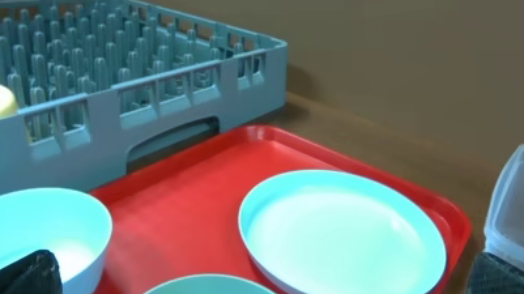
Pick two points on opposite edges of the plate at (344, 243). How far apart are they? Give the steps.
Actual size ≈ 17.9 cm
Opposite edges: (241, 209), (440, 275)
Apparent size = √((440 − 241)² + (275 − 209)²) = 210 px
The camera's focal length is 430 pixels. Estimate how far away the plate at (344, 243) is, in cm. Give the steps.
Distance = focal length × actual size ÷ apparent size = 430 × 17.9 ÷ 210 = 36.7 cm
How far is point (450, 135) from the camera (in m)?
0.60
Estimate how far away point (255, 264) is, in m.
0.34
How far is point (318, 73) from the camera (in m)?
0.71
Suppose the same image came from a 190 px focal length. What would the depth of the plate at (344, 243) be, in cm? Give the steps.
Distance = focal length × actual size ÷ apparent size = 190 × 17.9 ÷ 210 = 16.2 cm
